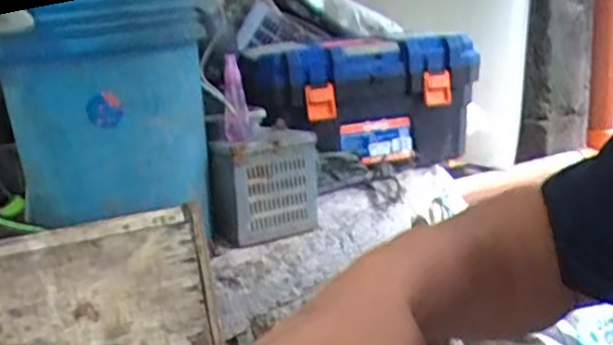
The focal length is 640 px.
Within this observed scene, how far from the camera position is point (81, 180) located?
0.84 m

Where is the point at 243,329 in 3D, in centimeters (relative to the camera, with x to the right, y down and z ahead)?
(-9.1, 22.4, 91.8)

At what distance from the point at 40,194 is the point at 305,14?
837 mm

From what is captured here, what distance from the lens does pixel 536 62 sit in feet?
6.30

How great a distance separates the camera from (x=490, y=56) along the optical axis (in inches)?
71.65

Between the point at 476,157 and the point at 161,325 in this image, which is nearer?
the point at 161,325

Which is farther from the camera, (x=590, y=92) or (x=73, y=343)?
(x=590, y=92)

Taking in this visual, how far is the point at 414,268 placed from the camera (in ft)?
1.04

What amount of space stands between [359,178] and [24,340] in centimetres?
68.5

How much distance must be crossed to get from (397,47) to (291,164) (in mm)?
464

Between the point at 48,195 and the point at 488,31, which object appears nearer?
the point at 48,195

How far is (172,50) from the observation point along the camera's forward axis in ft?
2.87

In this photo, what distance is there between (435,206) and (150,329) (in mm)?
765

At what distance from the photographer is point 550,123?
6.539 feet

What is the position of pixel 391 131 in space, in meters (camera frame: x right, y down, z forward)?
(0.170, -0.083, 1.291)

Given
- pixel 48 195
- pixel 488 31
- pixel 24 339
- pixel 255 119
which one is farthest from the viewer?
pixel 488 31

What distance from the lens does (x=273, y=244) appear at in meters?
0.97

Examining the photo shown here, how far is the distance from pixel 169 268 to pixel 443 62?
2.423 ft

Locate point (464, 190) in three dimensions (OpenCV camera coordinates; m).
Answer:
(0.447, 0.051, 1.818)

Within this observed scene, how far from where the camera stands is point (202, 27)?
955 mm

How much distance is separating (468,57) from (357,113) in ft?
0.86

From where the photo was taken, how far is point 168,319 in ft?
2.51

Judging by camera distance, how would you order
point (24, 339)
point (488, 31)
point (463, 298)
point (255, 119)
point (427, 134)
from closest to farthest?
point (463, 298)
point (24, 339)
point (255, 119)
point (427, 134)
point (488, 31)
